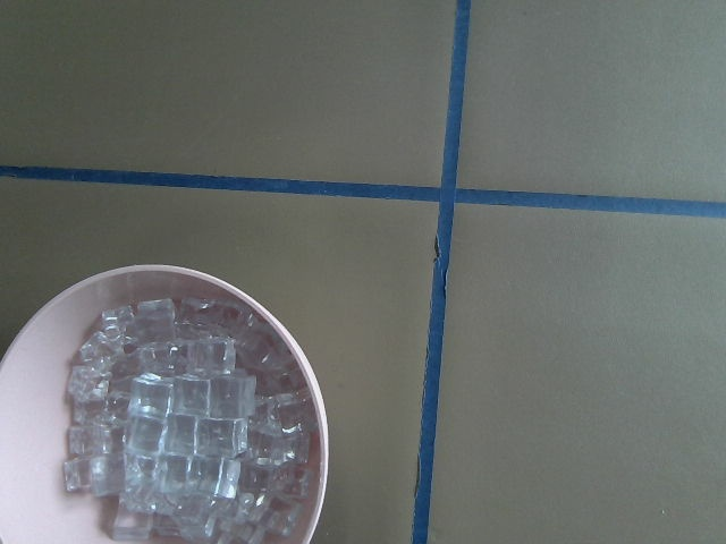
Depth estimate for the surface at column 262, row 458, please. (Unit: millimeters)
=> Roughly 318 mm.
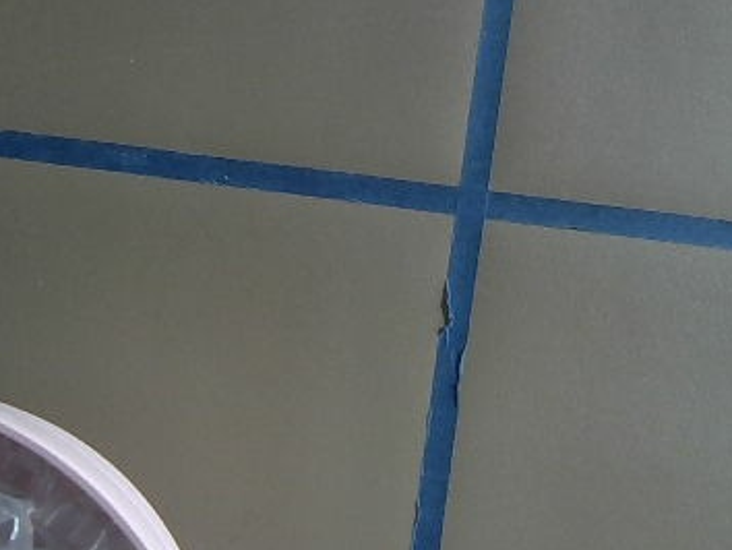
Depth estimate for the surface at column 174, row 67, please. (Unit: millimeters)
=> Roughly 338 mm.
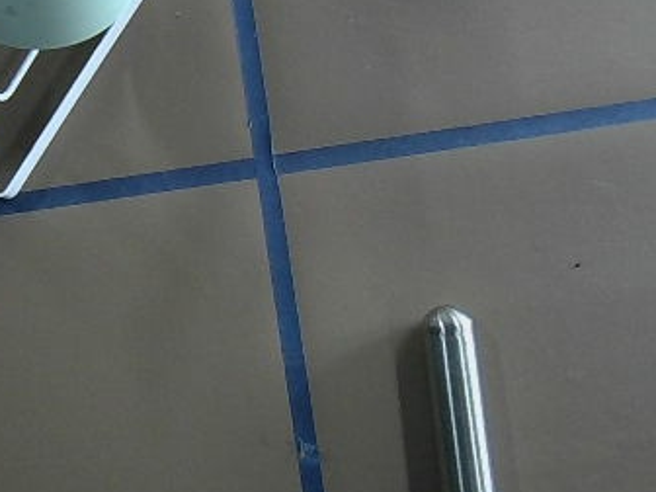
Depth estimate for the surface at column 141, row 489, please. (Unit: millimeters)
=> Roughly 419 mm.
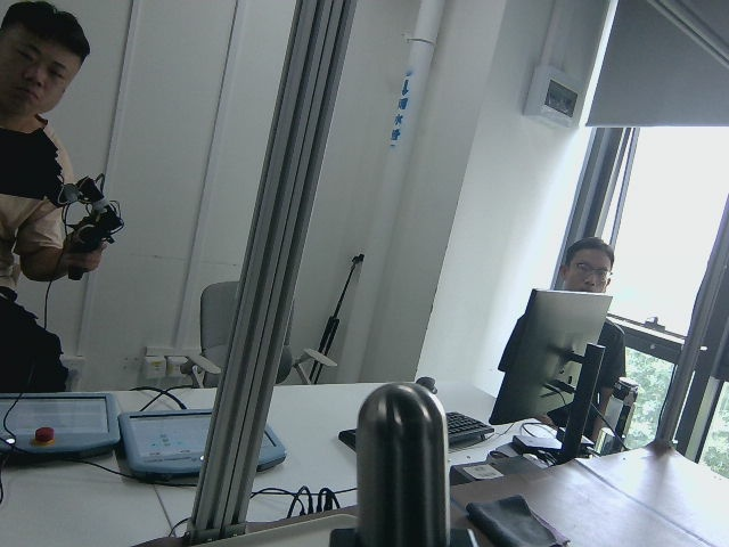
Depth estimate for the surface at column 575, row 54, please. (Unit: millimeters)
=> Roughly 2740 mm.
